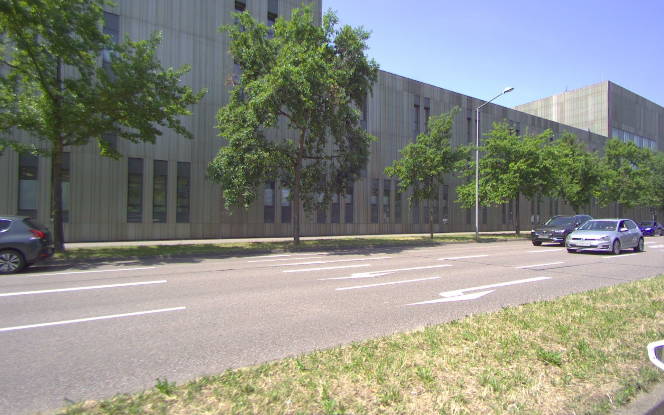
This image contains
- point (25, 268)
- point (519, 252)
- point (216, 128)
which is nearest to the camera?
point (25, 268)

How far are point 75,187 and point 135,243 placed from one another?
18.0ft

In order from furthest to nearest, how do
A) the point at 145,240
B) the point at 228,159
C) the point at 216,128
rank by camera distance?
the point at 216,128
the point at 145,240
the point at 228,159

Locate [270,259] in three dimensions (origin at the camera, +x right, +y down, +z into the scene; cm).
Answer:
(-219, 163, 1176)

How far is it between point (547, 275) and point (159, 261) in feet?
37.3

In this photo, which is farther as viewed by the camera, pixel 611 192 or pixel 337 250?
pixel 611 192

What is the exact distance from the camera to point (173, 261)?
37.4ft

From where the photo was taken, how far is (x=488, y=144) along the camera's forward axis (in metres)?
28.4

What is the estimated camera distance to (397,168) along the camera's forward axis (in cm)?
2480

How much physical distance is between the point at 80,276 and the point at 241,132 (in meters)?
8.73

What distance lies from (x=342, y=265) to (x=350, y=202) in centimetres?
1786

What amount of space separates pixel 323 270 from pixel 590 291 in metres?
5.70

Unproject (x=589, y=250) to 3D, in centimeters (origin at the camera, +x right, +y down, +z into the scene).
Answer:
(1072, 164, 1430)

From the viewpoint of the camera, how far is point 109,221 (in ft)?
63.4

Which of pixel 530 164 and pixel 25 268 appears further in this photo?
pixel 530 164

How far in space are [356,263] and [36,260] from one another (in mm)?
9118

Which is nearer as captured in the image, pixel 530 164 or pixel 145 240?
pixel 145 240

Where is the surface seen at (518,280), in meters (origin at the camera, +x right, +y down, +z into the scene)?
(3.94, 1.46, 7.32)

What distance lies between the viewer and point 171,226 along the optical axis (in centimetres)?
2094

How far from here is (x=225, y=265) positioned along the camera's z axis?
33.4 feet

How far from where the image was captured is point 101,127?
14.5 metres

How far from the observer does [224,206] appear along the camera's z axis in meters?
18.3

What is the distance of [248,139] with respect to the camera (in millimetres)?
14929
